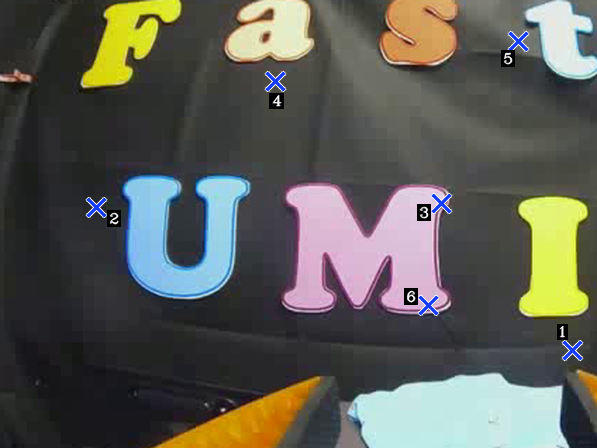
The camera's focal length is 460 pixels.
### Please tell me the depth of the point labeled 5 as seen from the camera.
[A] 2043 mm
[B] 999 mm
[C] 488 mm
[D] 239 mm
B

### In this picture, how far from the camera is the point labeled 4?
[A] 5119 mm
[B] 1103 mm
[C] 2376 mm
B

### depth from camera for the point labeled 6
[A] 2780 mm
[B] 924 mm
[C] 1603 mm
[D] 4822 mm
B

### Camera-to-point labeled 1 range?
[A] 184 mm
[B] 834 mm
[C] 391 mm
B

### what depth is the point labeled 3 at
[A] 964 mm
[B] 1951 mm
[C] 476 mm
A

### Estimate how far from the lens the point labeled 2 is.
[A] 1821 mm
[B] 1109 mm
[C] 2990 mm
B

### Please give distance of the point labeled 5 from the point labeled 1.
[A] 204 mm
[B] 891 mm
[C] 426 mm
B

